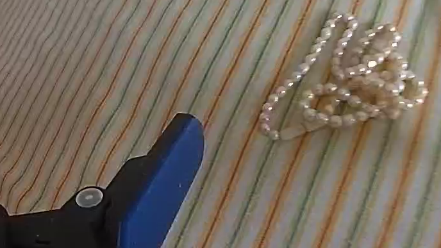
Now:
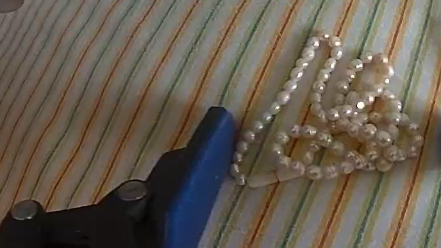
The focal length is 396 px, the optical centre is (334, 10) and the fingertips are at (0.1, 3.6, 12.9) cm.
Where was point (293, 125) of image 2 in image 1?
[317, 84]
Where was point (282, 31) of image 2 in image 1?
[308, 8]
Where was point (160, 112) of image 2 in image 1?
[202, 81]
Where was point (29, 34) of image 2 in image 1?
[79, 24]
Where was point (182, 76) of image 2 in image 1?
[222, 50]
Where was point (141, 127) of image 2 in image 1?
[185, 96]
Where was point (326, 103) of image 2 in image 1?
[344, 64]
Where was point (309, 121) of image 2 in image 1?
[331, 80]
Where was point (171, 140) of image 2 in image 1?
[210, 105]
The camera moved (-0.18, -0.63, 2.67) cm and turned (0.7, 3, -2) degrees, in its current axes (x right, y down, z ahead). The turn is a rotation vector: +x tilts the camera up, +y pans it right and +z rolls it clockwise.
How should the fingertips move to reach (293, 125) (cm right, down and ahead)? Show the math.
Same point in image 1: (317, 84)
Lens distortion: too large to triangulate
Depth ≈ 11.8 cm
Right of the camera = (x − centre x) × depth / focal length = (293 − 334) × 11.8 / 396 = -1.2 cm
Down from the camera = (y − centre y) × depth / focal length = (125 − 10) × 11.8 / 396 = 3.4 cm
From the fingertips = (right, down, depth) − fingertips = (-1.2, 3.4, 11.8) − (0.1, 3.6, 12.9) = (-1.3, -0.2, -1.1) cm
Would the fingertips close on that exact spot? yes
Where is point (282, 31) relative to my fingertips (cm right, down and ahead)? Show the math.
Same point in image 1: (308, 8)
Lens distortion: small
Corrected for the turn = (308, 8) rotated by (-0.7, -3, 2) degrees = (287, 12)
Parallax in y = 12 − 31 = -19 px
Pixels from centre = 12 − 10 = 2 px
Depth = (focal length × move down − pixels from centre × move ahead) / parallax = (396 × (-0.63) − 2 × 2.67) / (-19) = (-249.48 − 5.34) / (-19) = -254.82 / (-19) = 13.4 cm
Right of the camera = (x − centre x) × depth / focal length = (282 − 334) × 13.4 / 396 = -1.8 cm
Down from the camera = (y − centre y) × depth / focal length = (31 − 10) × 13.4 / 396 = 0.7 cm
From the fingertips = (right, down, depth) − fingertips = (-1.8, 0.7, 13.4) − (0.1, 3.6, 12.9) = (-1.9, -2.9, 0.5) cm
Would the fingertips close on that exact spot? no
